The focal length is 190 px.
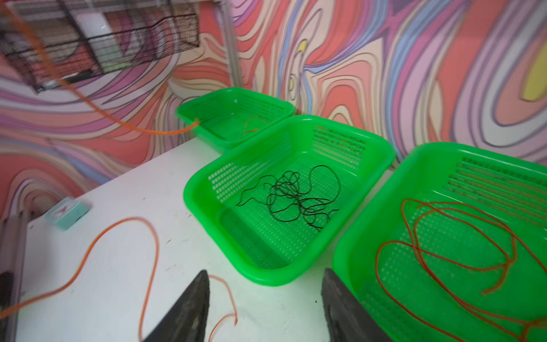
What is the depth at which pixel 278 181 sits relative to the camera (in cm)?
46.8

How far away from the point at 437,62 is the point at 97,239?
0.761m

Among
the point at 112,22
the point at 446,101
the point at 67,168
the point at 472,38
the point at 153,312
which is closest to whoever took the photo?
the point at 153,312

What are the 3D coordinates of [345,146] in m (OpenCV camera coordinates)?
(0.194, -0.053, 0.451)

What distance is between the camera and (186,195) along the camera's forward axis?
337 mm

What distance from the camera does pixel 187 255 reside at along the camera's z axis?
361 millimetres

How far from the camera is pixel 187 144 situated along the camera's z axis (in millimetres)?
669

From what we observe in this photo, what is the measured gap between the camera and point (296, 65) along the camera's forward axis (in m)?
0.581

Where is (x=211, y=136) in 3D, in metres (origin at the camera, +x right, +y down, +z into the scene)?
(-0.131, -0.080, 0.492)

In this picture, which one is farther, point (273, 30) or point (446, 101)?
point (273, 30)

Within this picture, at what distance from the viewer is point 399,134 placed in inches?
17.99

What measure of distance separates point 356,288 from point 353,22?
1.636ft

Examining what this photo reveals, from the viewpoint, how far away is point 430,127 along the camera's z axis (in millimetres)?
409

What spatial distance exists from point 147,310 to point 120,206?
27.6 cm

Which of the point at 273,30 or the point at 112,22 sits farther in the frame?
the point at 273,30

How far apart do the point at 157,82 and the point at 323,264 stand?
0.671 m

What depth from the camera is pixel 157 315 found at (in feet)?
0.958
